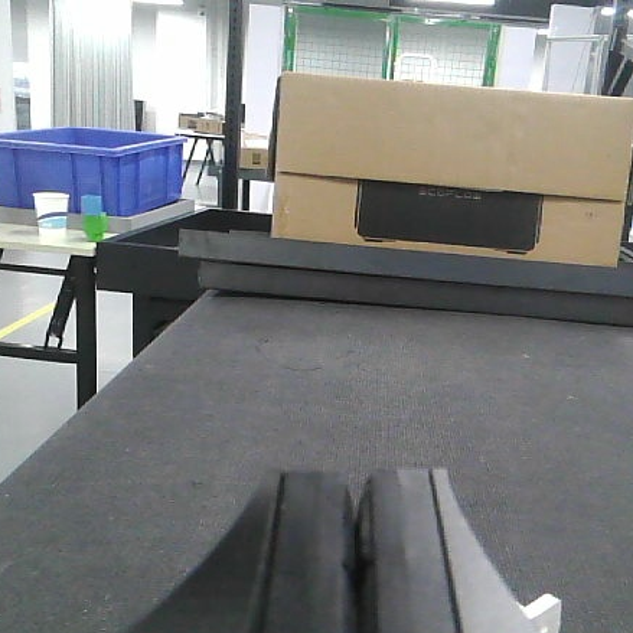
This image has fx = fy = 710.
Q: Can the hand, opened 0.1 metres, get around the box @ [403, 165]?
Options: No | Yes
A: No
Q: how long is the box @ [403, 165] actually, not in the image
Options: 0.5 metres | 0.3 metres | 0.8 metres | 0.2 metres
A: 0.5 metres
Q: which one closer to camera, the box @ [403, 165] or the blue bin @ [126, 166]?
Options: the box | the blue bin
A: the box
